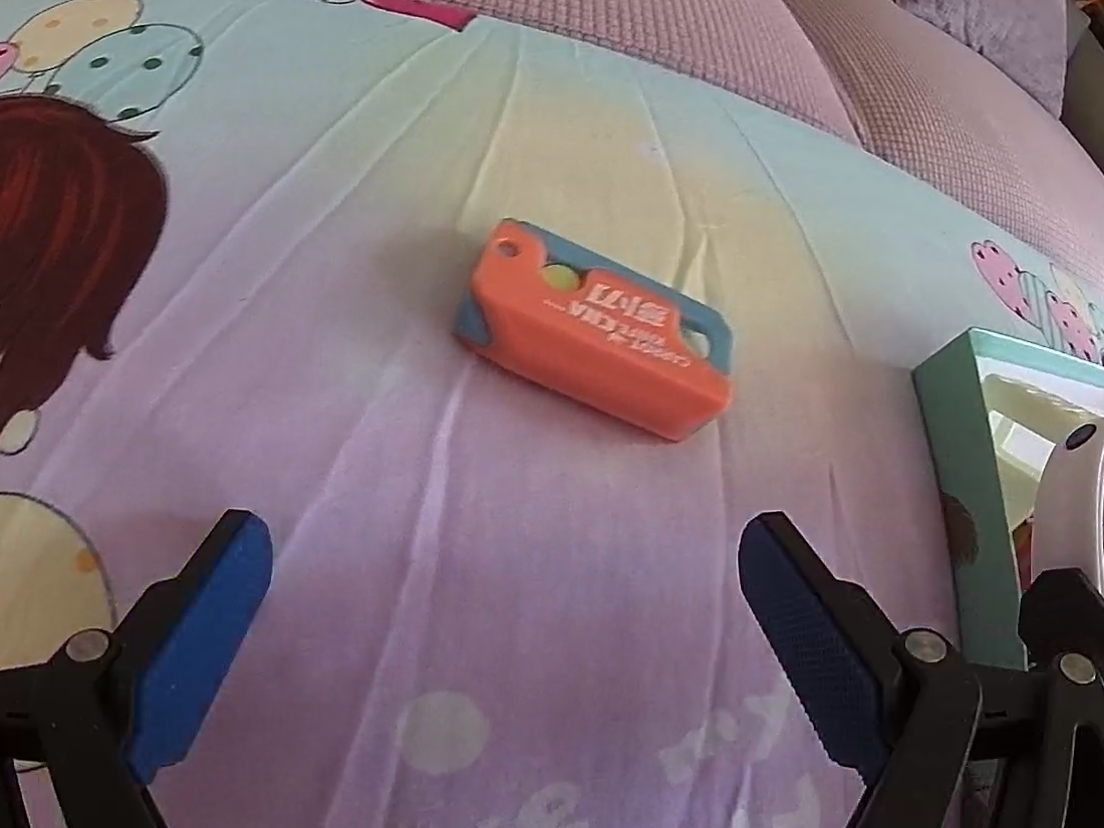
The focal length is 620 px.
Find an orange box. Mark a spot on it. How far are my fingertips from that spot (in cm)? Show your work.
Where the fingertips would meet: at (499, 510), depth ≈ 13.1 cm
Orange box: at (573, 322), depth ≈ 14.1 cm
Forward = object depth − fingertip depth = 14.1 − 13.1 = 1.0 cm
Right of the fingertips ≈ 1.7 cm
Down from the fingertips ≈ -4.1 cm
Total distance = √(forward² + right² + down²) = √(1.0² + 1.7² + (-4.1)²) = 4.5 cm
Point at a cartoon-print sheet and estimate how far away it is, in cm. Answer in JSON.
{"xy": [65, 268], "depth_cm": 12.9}
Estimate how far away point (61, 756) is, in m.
0.045
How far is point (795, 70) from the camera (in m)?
0.333
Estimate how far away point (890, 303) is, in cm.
20.8
